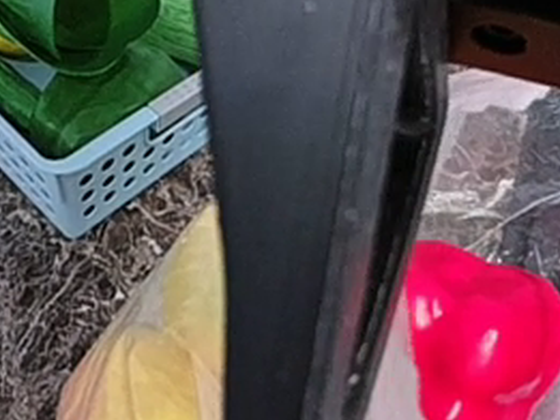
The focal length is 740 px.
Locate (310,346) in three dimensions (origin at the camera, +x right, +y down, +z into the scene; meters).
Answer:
(0.002, 0.010, 0.052)

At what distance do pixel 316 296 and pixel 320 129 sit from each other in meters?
0.012

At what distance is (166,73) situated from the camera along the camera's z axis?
403mm

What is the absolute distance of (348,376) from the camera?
0.211 feet

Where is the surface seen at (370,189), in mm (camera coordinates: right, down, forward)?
(6, -1, 52)

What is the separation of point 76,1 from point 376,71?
0.328m

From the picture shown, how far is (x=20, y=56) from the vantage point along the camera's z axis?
0.479m

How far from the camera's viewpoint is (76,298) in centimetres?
40.1

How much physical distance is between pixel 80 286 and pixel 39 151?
8.0cm

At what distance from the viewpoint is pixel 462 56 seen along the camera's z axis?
0.341ft

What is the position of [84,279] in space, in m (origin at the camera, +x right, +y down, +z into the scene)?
(-0.111, 0.039, 0.408)

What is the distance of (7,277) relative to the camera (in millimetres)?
402

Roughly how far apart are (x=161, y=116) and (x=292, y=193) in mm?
331

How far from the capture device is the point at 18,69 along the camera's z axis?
48.7 centimetres

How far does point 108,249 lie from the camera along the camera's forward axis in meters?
0.421

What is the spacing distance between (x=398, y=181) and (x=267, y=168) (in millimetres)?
37

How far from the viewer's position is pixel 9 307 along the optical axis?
0.392m
